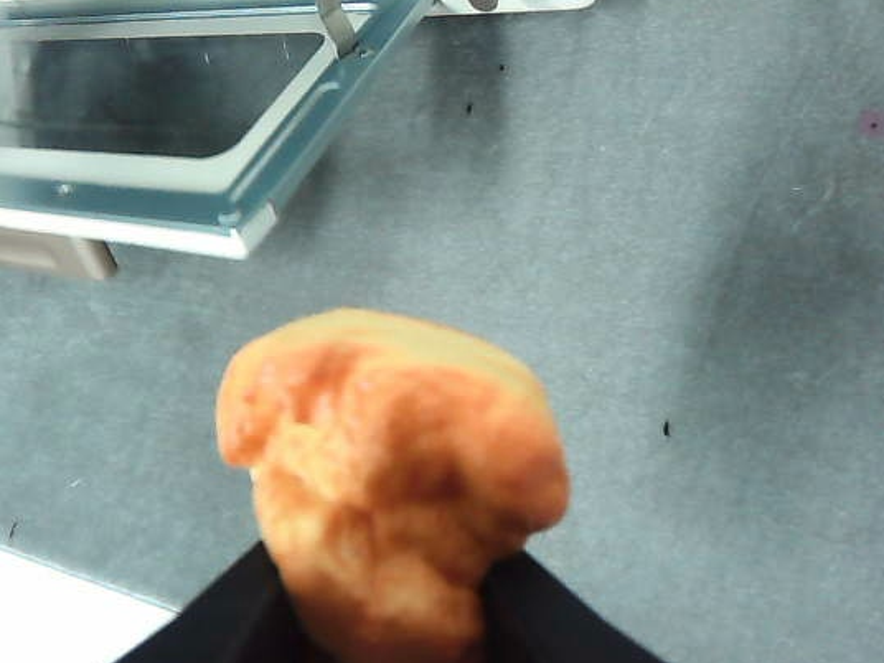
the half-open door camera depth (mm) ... 228
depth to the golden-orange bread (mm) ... 87
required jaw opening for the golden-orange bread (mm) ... 40
